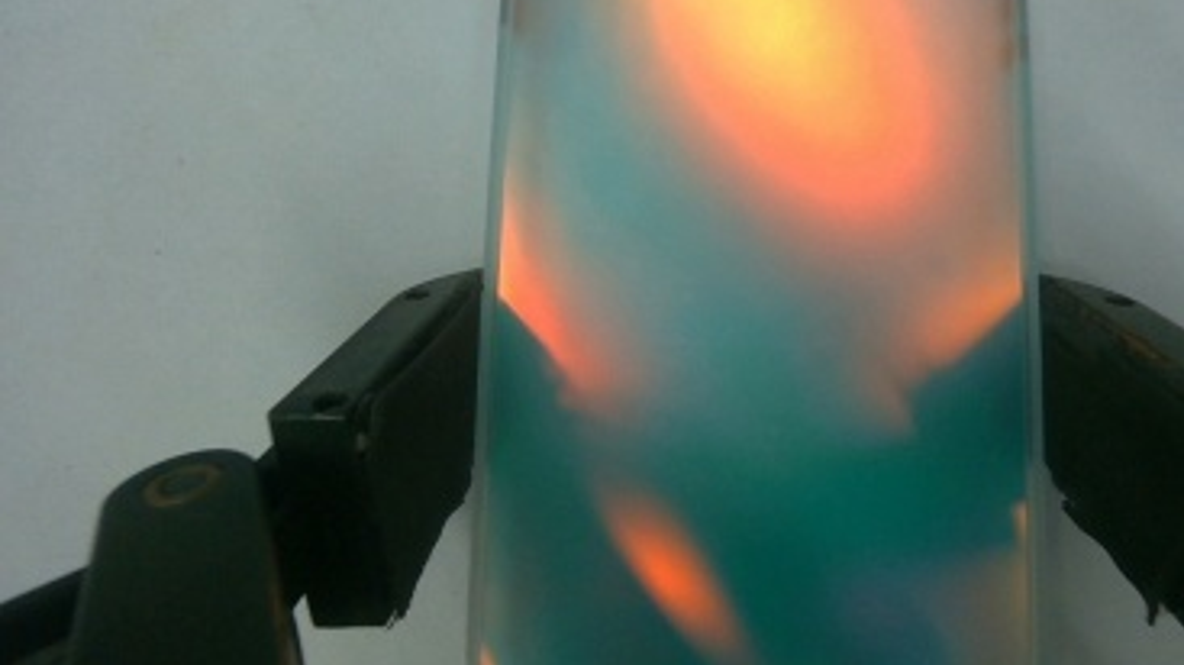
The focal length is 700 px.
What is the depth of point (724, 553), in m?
0.083
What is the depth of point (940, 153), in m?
0.088
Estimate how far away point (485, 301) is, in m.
0.089
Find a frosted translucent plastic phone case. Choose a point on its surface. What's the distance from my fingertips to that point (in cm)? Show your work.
Where the fingertips would meet: pixel (737, 320), depth ≈ 11.2 cm
Frosted translucent plastic phone case: pixel (756, 411), depth ≈ 8.5 cm
Forward = object depth − fingertip depth = 8.5 − 11.2 = -2.7 cm
Right of the fingertips ≈ 0.0 cm
Down from the fingertips ≈ 0.9 cm
Distance = √(forward² + right² + down²) = √((-2.7)² + 0.0² + 0.9²) = 2.8 cm
